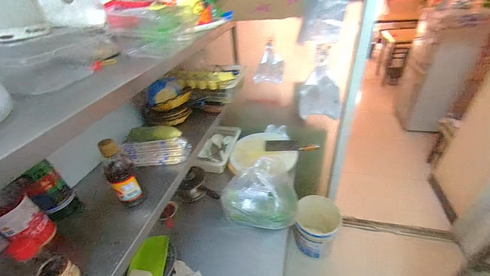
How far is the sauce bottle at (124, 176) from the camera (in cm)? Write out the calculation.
Opposite edges: (103, 139), (136, 206)
Actual span ≈ 18.5 cm
Span in pixels = √((136 - 103)² + (206 - 139)²) = 75 px
Focal length ≈ 220 px
Distance = focal length · actual span / span in pixels = 220 · 18.5 / 75 = 54.3 cm
